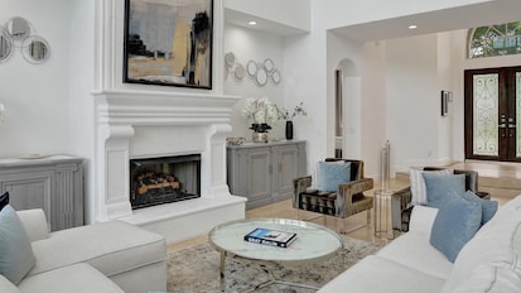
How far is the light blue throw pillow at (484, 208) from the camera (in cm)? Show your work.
Edges: (466, 191), (486, 223)
Real size ≈ 24.8 cm
Apparent size = sqrt((486 - 466)^2 + (223 - 191)^2) = 38 px
Focal length ≈ 390 px
Distance = focal length * real size / apparent size = 390 * 24.8 / 38 = 254.5 cm
